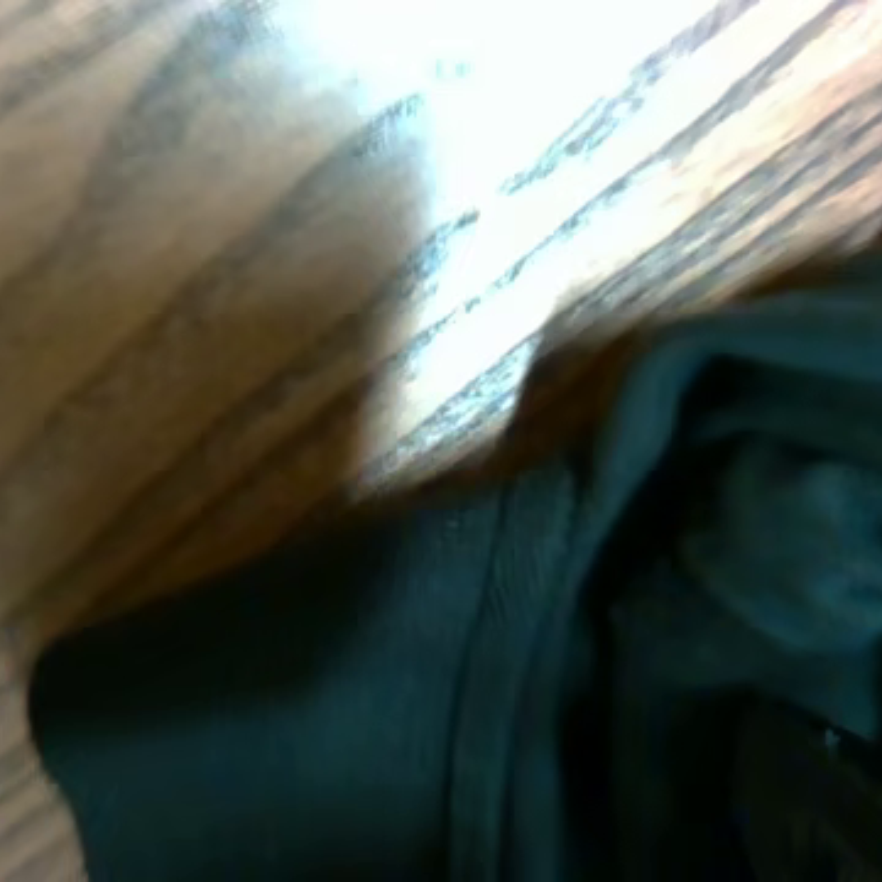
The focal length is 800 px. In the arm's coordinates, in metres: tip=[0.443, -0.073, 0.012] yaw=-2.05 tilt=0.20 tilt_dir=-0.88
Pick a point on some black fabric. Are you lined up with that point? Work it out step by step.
Black fabric: pixel (432, 701)
Spot straight below the gripper: (345, 664)
Offset right in the picture ≈ 0.012 m
Offset up in the picture ≈ -0.006 m
Picture right, in the arm's axes = (cos(yaw), sin(yaw)) = (cos(-2.05), sin(-2.05)) = (-0.461, -0.887)
Picture up, in the arm's axes = (-sin(yaw), cos(yaw)) = (0.887, -0.461)
Move = offset right · picture right + offset up · picture up = 0.012 · (-0.461, -0.887) + (-0.006) · (0.887, -0.461) = (-0.011, -0.008) m
New position = tip + move = (0.443, -0.073) + (-0.011, -0.008) = (0.432, -0.081) m
Length of the move = √((-0.011)² + (-0.008)²) = 0.014 m
Lined up (within 0.02 m)? 0.014 < 0.02, so yes
